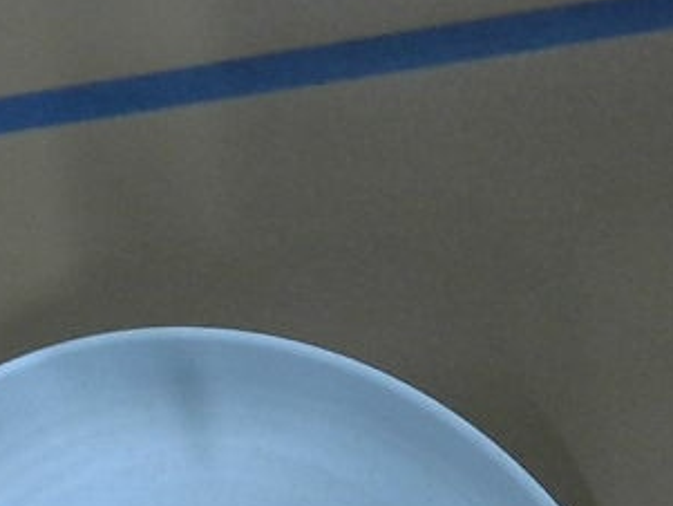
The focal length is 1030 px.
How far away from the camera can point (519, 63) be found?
10.75 inches

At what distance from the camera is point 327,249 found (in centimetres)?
27.8

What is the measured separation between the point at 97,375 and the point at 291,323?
0.054 meters

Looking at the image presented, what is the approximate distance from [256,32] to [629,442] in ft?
0.482

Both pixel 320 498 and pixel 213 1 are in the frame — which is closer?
pixel 320 498

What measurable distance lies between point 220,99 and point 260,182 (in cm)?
2.5

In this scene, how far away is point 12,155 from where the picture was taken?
11.40 inches

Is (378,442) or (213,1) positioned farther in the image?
(213,1)

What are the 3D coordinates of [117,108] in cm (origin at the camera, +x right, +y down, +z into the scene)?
(-6.0, -3.9, 28.4)

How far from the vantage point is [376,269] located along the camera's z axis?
10.86 inches

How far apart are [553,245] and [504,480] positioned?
0.064 meters

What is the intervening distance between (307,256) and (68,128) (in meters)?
0.076

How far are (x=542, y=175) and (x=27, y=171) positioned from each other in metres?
0.141

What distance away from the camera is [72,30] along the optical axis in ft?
0.949

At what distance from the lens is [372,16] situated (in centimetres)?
28.0

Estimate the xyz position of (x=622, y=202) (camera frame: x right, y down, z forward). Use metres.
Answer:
(0.074, -0.013, 0.269)

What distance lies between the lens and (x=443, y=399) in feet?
0.893

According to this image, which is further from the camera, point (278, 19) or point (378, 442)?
point (278, 19)

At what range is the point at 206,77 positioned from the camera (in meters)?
0.281

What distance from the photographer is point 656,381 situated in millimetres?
265

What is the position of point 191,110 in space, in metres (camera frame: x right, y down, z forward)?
(-0.040, -0.039, 0.284)
